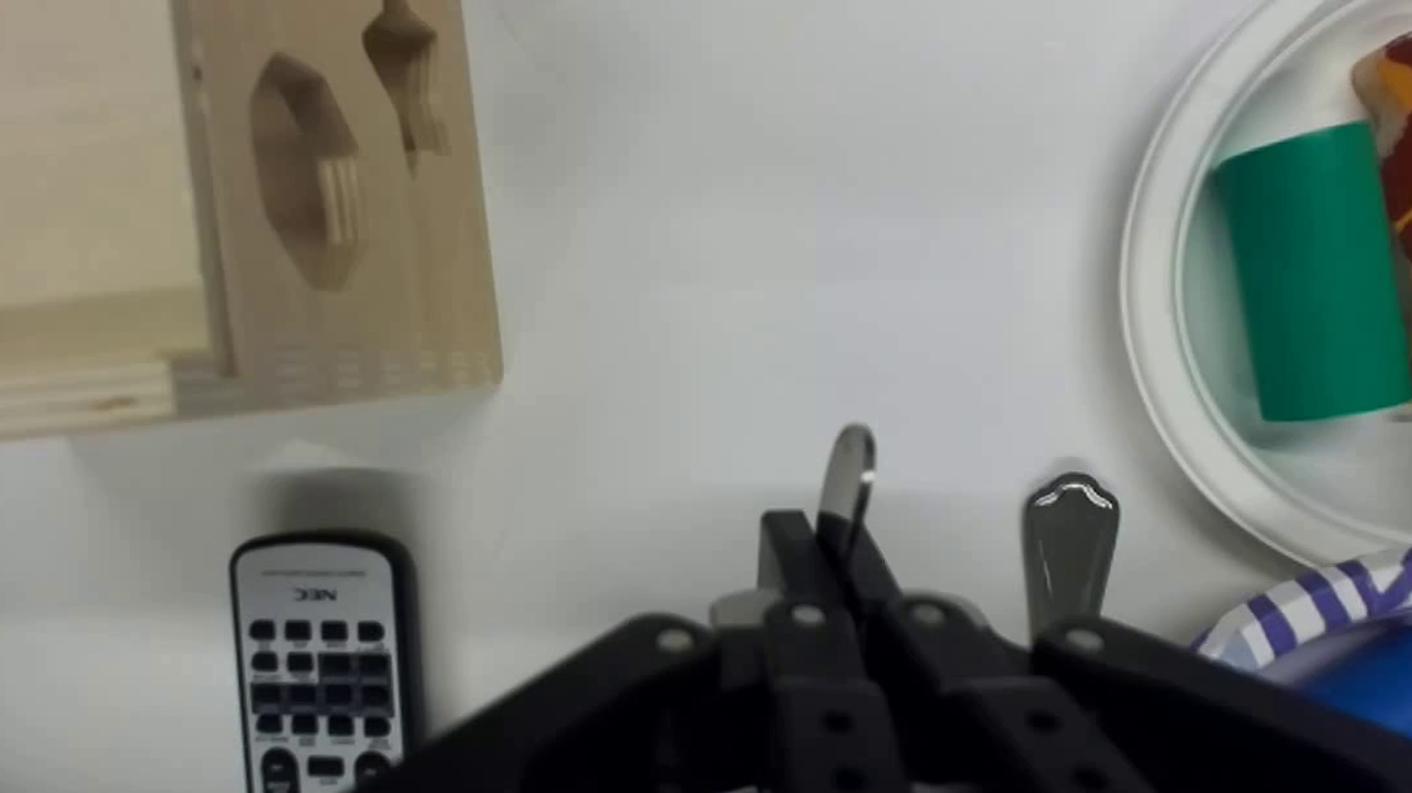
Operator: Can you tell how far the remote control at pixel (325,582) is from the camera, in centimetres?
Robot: 24.9 cm.
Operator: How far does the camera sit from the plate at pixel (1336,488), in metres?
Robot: 0.229 m.
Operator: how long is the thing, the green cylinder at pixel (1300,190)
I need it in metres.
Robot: 0.060 m.
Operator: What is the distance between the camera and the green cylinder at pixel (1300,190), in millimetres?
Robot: 204 mm.
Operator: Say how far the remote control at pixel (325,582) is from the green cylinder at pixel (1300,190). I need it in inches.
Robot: 9.6 in.
